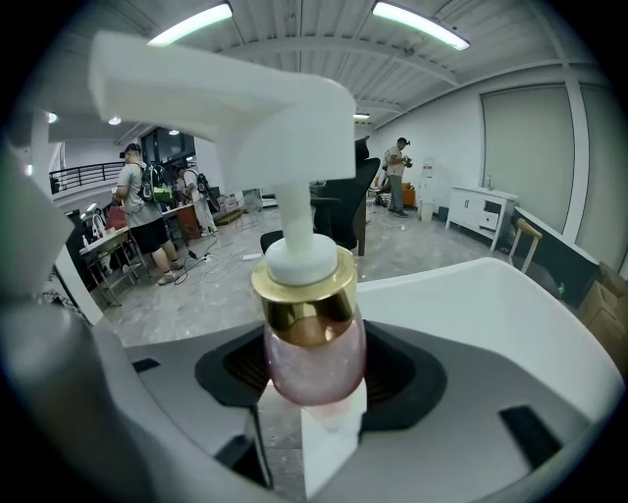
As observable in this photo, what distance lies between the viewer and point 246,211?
4826mm

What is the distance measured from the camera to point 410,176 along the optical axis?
3271mm

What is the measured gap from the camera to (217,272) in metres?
1.502

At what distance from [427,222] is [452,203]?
592mm

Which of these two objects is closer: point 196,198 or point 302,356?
point 302,356

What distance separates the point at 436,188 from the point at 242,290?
389.3 cm

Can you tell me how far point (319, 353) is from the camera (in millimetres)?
51

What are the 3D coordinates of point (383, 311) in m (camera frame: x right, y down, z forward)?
(0.130, 0.120, 0.268)

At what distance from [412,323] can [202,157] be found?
6.647 metres

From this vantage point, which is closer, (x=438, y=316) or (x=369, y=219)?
(x=438, y=316)

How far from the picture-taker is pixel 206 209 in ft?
8.437

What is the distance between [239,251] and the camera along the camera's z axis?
1.972 m

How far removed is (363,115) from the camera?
296.3cm

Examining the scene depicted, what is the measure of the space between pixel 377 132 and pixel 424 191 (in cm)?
332.9

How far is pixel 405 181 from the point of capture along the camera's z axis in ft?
11.384

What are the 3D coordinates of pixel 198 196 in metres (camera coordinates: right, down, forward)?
(-2.338, -1.065, 2.378)

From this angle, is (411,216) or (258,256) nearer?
(258,256)

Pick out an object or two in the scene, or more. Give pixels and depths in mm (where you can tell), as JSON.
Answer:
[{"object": "pink pump bottle", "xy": [315, 363], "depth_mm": 51}, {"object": "white bathtub", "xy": [491, 305]}]
